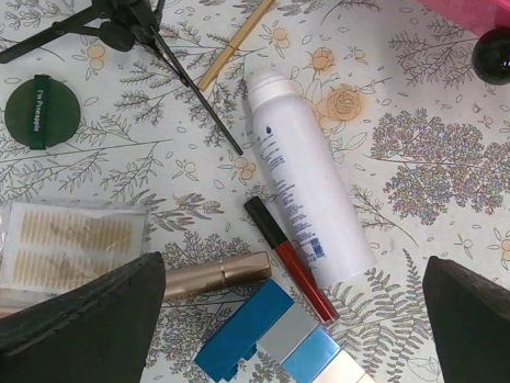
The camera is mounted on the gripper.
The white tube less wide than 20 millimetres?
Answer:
no
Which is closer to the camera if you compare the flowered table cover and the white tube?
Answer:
white tube
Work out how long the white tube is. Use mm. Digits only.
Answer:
152
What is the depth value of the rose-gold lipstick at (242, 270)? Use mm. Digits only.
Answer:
318
